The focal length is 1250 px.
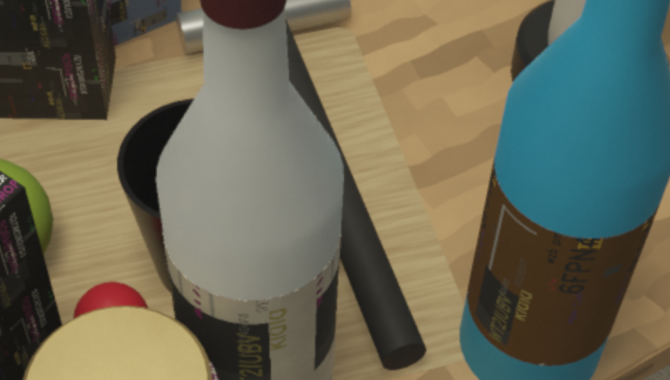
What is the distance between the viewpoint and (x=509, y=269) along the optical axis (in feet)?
1.89

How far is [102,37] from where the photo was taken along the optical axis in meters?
0.74

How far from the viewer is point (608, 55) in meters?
0.48

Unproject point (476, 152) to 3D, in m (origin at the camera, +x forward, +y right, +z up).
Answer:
(0.758, 0.086, 0.023)

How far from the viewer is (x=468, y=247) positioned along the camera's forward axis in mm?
715

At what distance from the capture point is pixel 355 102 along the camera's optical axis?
77.9 cm

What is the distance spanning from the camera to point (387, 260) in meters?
0.68

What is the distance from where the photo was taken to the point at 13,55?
717 millimetres

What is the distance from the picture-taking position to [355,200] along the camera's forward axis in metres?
0.70

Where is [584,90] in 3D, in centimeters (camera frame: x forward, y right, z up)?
(49.1, 9.8, 3.9)

